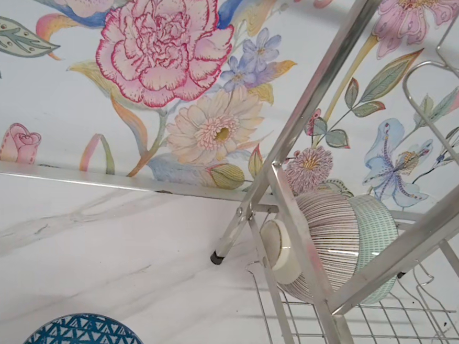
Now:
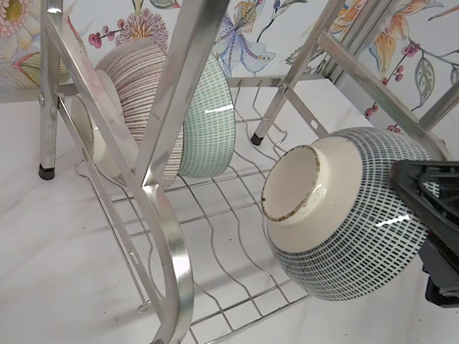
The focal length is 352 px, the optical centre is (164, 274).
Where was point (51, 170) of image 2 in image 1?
[221, 258]
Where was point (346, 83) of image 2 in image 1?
out of view
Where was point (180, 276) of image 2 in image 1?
out of view
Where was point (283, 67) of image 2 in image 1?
[433, 208]
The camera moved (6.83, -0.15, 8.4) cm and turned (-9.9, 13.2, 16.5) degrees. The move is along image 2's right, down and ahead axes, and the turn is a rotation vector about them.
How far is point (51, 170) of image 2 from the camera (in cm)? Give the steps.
Match in image 1: (221, 258)
Lens distortion: small, but non-square pixels can throw off triangulation
Depth by eye ≈ 36.5 cm
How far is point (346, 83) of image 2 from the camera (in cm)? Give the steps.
Match in image 1: out of view, so can't triangulate
Depth by eye ≈ 74.3 cm
